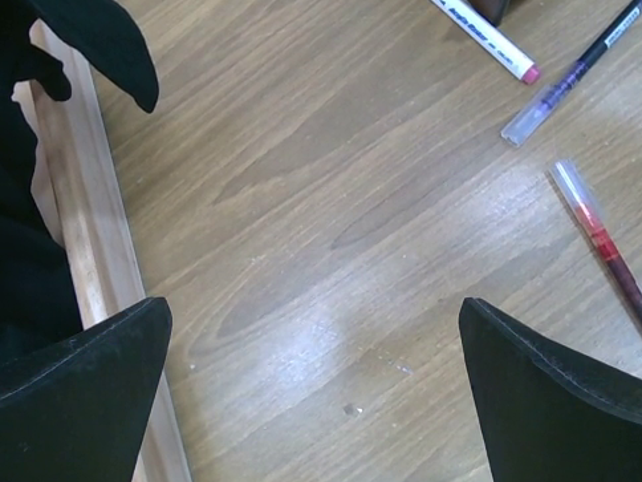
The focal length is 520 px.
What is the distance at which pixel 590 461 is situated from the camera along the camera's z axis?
0.075 metres

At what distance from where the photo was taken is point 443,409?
1.033 ft

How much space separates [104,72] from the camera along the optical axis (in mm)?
232

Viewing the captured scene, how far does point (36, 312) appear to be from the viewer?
0.305m

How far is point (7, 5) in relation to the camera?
0.227m

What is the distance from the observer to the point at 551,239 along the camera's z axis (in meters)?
0.316

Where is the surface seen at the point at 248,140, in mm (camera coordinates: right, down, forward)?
(-49, -69, 359)

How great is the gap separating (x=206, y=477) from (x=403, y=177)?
0.764ft

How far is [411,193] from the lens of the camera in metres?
0.335

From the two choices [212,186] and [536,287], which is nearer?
[536,287]

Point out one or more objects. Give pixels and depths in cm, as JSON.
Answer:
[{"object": "table", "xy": [305, 133], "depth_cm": 35.3}, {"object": "red pen", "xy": [617, 268], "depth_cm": 30.0}]

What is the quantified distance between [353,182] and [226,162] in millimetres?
90

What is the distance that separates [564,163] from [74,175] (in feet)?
0.986

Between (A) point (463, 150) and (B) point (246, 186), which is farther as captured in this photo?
(B) point (246, 186)

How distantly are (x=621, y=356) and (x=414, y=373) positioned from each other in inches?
4.82

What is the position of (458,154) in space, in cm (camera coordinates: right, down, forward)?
(8.9, -5.6, 33.2)

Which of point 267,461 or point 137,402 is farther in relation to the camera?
point 267,461

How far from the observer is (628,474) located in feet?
0.215
